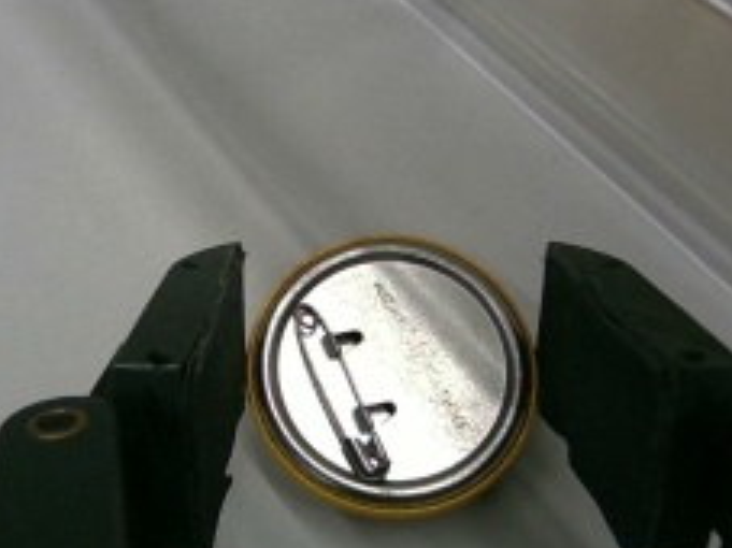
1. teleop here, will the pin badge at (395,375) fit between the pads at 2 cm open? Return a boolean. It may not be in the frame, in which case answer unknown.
false
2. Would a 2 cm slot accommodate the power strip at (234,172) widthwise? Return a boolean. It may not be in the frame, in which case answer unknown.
unknown
